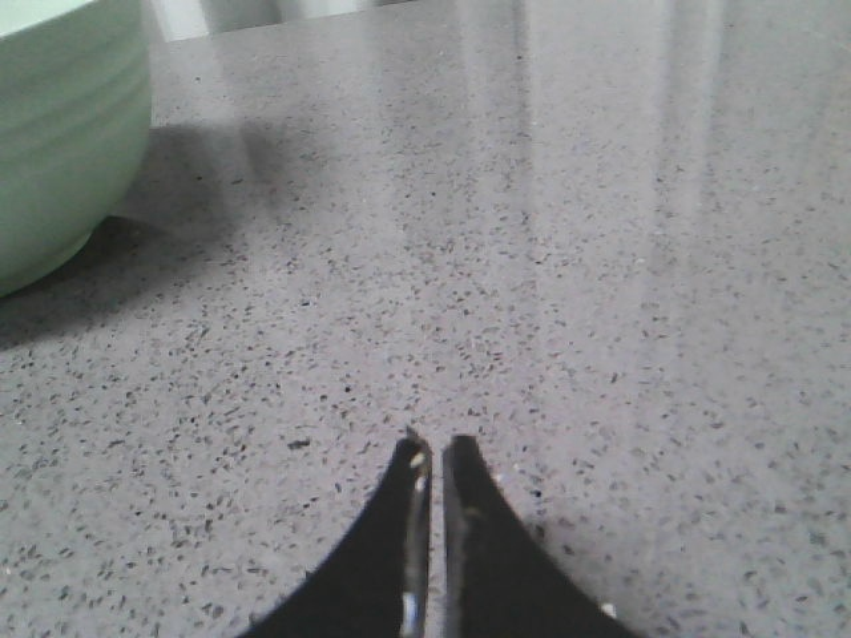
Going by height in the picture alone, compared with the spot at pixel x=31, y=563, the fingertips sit higher.
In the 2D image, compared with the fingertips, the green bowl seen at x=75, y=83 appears higher.
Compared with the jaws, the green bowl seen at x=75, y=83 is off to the left.
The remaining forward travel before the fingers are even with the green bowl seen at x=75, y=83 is 12.7 cm.
